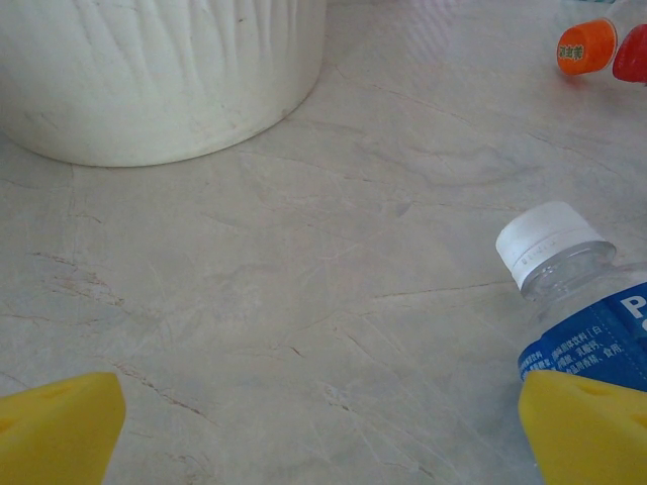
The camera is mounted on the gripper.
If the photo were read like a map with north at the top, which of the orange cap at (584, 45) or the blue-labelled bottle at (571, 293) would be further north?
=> the orange cap
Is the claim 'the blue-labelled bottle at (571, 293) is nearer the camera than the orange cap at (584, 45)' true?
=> yes
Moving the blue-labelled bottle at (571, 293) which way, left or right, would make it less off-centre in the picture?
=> left
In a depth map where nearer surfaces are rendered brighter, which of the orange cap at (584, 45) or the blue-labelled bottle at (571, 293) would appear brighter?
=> the blue-labelled bottle
